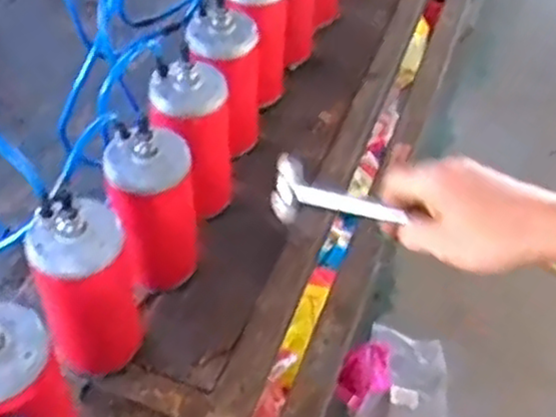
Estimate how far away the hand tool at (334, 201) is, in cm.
58.1
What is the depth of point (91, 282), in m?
0.59
